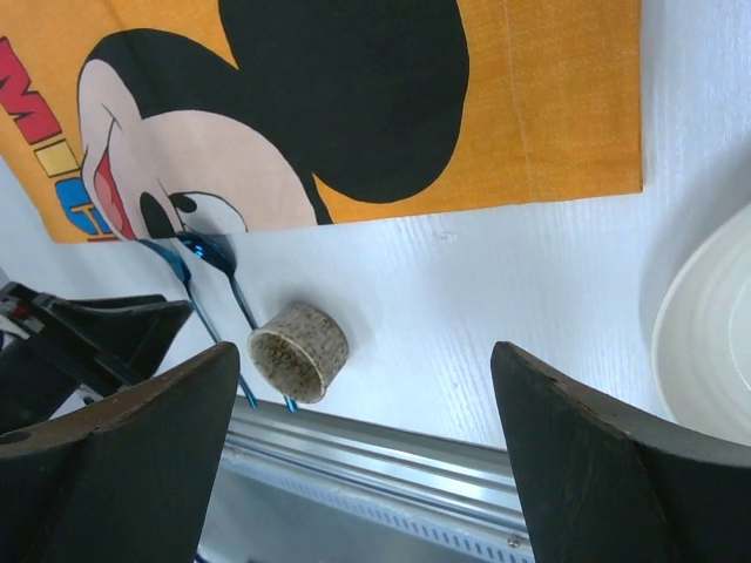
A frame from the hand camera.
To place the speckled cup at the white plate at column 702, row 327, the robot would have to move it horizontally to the right in the image.
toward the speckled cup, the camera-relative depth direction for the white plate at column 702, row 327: farther
